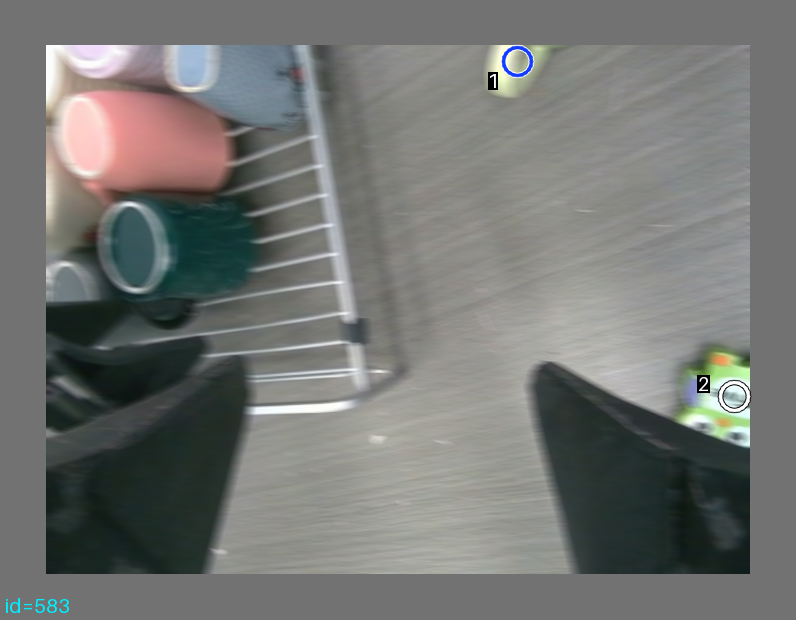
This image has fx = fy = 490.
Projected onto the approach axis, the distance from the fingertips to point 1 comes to 220 mm.
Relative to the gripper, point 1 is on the right.
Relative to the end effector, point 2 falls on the right.
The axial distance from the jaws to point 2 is 71 mm.
